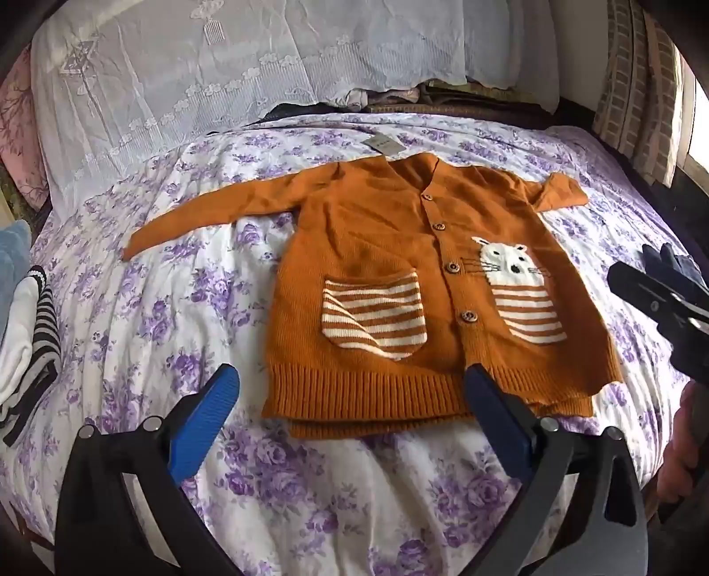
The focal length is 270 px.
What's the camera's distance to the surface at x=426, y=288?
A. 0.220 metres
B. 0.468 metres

A

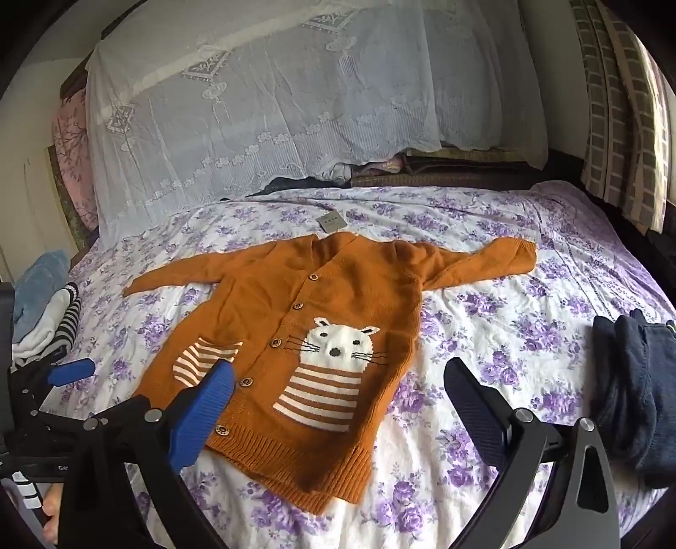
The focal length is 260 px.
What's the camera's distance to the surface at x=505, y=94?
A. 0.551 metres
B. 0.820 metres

A

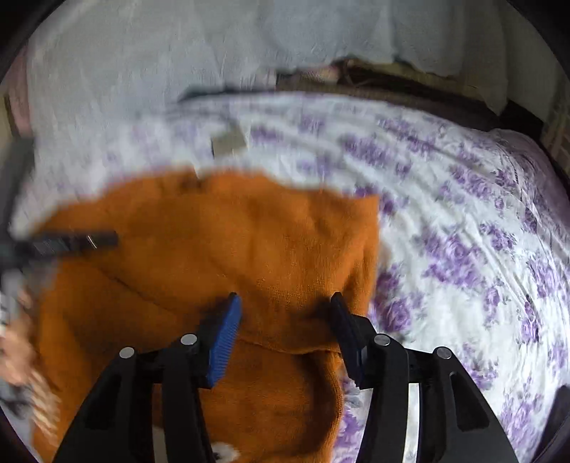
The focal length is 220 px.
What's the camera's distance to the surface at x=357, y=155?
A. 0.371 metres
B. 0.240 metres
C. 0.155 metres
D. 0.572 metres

B

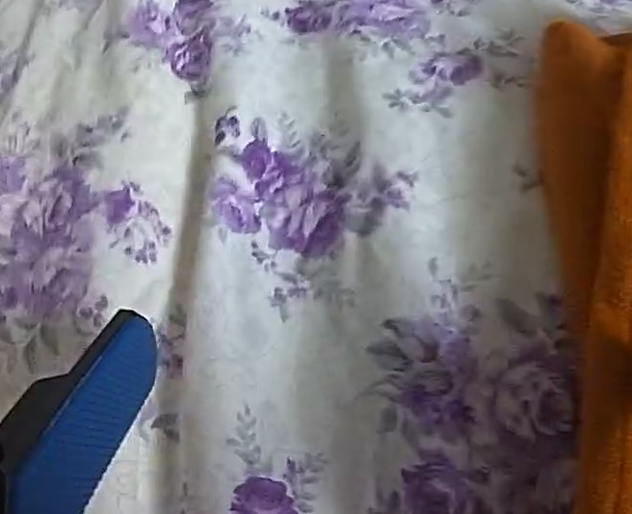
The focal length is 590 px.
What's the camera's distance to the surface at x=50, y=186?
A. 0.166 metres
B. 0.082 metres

A

